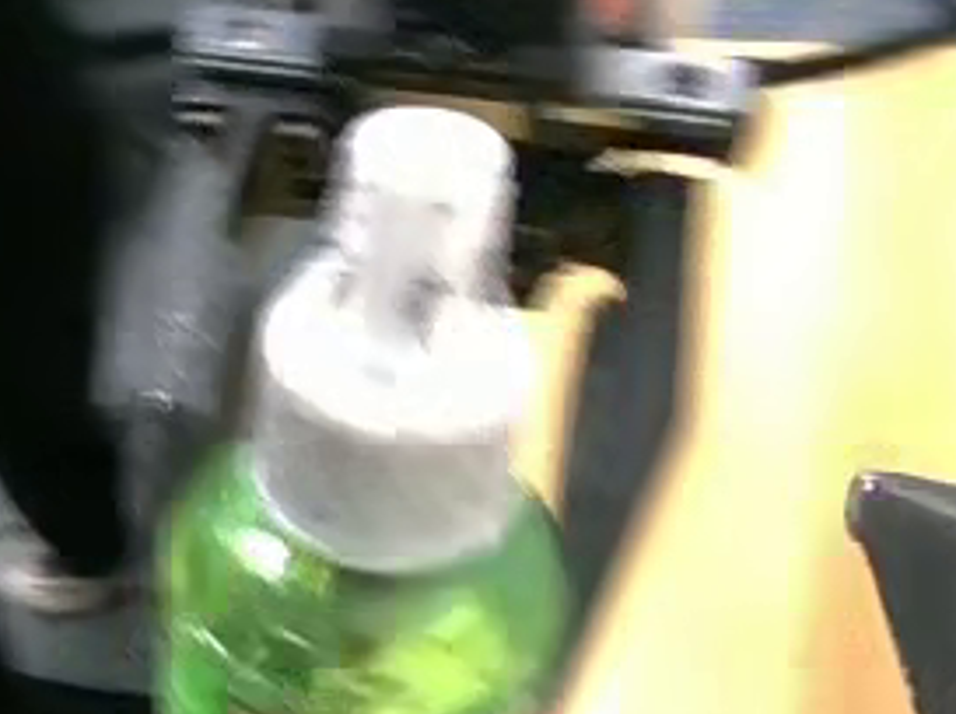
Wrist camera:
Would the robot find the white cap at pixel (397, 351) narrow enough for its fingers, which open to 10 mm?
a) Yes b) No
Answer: b
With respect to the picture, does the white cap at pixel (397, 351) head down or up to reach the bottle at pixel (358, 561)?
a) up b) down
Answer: b
